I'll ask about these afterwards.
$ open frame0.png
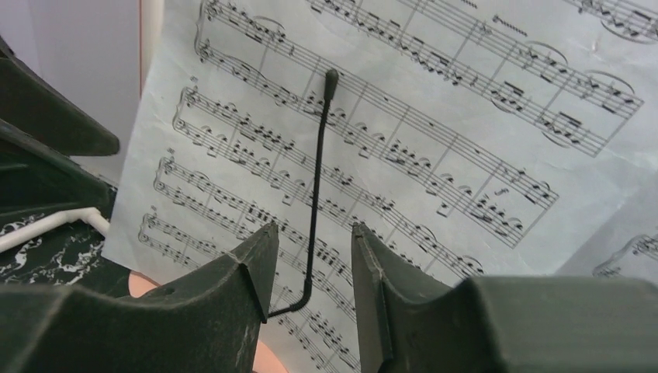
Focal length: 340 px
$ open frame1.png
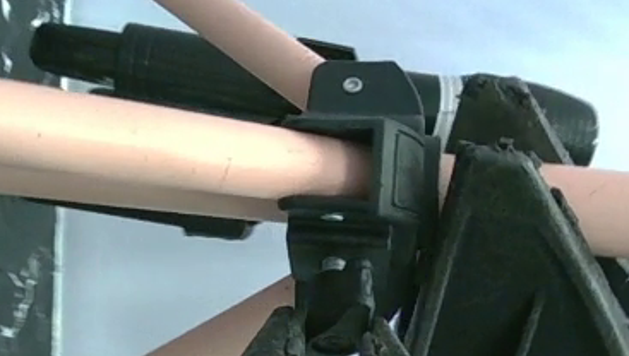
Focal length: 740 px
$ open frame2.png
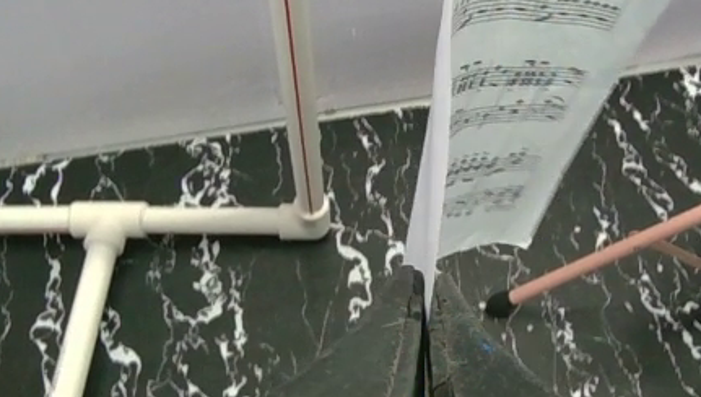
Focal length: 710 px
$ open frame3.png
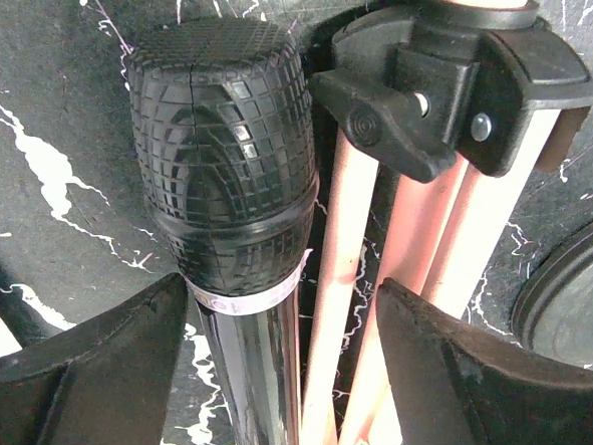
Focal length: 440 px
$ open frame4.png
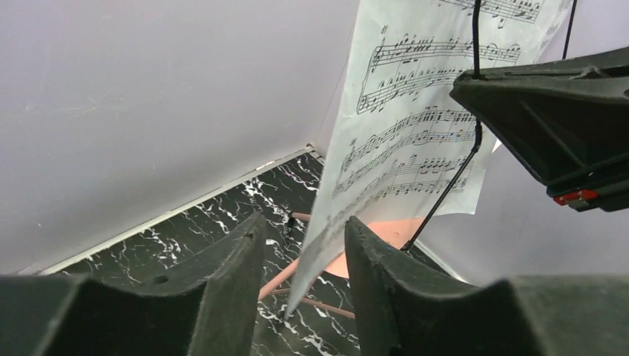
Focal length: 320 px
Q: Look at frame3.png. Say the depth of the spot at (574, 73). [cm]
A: 8.4 cm
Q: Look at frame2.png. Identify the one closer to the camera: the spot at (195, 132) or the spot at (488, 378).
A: the spot at (488, 378)
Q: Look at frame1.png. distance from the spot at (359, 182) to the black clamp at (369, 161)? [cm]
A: 0.4 cm
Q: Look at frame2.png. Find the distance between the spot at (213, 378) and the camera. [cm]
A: 62.8 cm
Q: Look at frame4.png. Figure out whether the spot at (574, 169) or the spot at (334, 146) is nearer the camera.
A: the spot at (334, 146)
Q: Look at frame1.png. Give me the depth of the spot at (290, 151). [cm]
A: 12.9 cm
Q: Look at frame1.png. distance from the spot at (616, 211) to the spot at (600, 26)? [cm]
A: 46.9 cm
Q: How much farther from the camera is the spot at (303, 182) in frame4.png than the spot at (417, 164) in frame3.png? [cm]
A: 81.4 cm
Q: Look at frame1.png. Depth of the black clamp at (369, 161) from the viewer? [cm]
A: 13.4 cm
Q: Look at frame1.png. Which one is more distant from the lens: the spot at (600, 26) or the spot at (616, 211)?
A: the spot at (600, 26)
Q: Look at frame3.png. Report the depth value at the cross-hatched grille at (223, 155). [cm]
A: 8.7 cm
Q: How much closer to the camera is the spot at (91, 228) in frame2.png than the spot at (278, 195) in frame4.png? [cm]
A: 15.0 cm
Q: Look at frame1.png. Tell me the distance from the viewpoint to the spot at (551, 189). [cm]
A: 14.5 cm
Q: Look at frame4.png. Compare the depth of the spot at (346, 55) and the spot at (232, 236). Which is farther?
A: the spot at (346, 55)
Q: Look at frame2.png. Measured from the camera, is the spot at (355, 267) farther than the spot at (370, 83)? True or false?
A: false
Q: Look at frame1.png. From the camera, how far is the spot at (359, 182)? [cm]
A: 13.4 cm
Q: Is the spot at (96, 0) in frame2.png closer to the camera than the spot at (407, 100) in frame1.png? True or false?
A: false
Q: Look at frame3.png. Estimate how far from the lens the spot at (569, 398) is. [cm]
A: 4.9 cm
